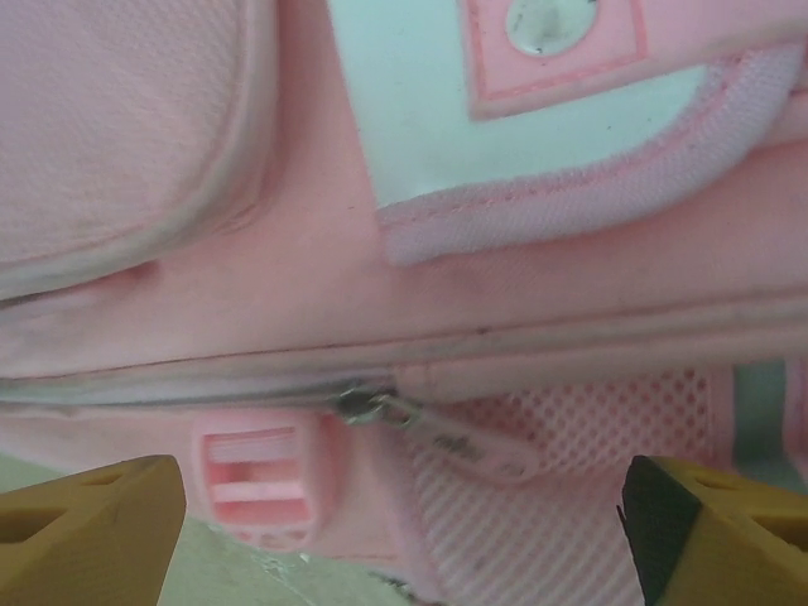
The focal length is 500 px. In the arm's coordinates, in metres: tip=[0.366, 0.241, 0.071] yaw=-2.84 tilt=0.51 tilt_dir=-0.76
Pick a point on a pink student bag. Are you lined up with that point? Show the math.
Pink student bag: pixel (456, 384)
Spot straight below the gripper: (420, 457)
Error right in the picture ≈ 0.009 m
Error up in the picture ≈ 0.017 m
Picture right, in the arm's axes = (cos(yaw), sin(yaw)) = (cos(-2.84), sin(-2.84)) = (-0.955, -0.297)
Picture up, in the arm's axes = (-sin(yaw), cos(yaw)) = (0.297, -0.955)
Move = error right × picture right + error up × picture up = 0.009 × (-0.955, -0.297) + 0.017 × (0.297, -0.955) = (-0.004, -0.019) m
Target = tip + move = (0.366, 0.241) + (-0.004, -0.019) = (0.362, 0.222) m
Distance to move = √((-0.004)² + (-0.019)²) = 0.019 m
Lined up (within 0.02 m)? 0.019 < 0.02, so yes
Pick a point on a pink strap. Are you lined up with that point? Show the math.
Pink strap: pixel (638, 38)
Spot straight below the gripper: (420, 457)
Error right in the picture ≈ 0.037 m
Error up in the picture ≈ 0.070 m
Picture right, in the arm's axes = (cos(yaw), sin(yaw)) = (cos(-2.84), sin(-2.84)) = (-0.955, -0.297)
Picture up, in the arm's axes = (-sin(yaw), cos(yaw)) = (0.297, -0.955)
Move = error right × picture right + error up × picture up = 0.037 × (-0.955, -0.297) + 0.070 × (0.297, -0.955) = (-0.015, -0.078) m
Target = tip + move = (0.366, 0.241) + (-0.015, -0.078) = (0.351, 0.163) m
Distance to move = √((-0.015)² + (-0.078)²) = 0.079 m
Lined up (within 0.02 m)? 0.079 ≥ 0.02, so no
